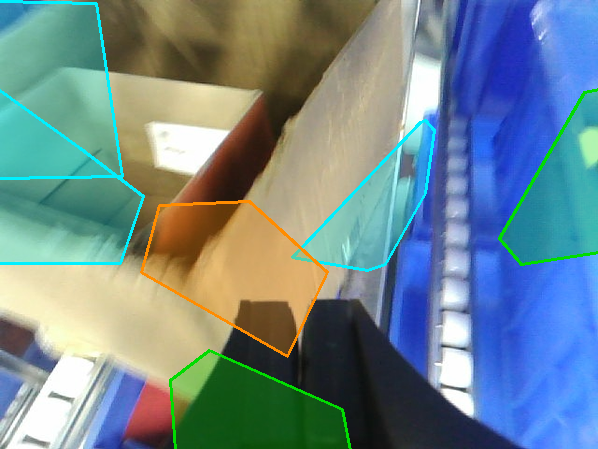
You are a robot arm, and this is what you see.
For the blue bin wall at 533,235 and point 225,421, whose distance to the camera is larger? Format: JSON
{"value": "blue bin wall at 533,235"}

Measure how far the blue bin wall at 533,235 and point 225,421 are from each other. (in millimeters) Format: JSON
{"value_mm": 352}

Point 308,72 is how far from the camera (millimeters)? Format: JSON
{"value_mm": 496}

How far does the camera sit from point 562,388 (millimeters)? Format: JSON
{"value_mm": 270}

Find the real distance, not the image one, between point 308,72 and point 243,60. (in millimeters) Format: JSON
{"value_mm": 77}

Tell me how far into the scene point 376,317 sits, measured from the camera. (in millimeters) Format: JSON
{"value_mm": 432}

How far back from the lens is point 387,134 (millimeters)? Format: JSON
{"value_mm": 449}

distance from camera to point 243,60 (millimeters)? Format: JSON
{"value_mm": 514}

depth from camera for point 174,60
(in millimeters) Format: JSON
{"value_mm": 535}

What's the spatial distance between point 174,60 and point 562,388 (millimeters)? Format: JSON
{"value_mm": 484}

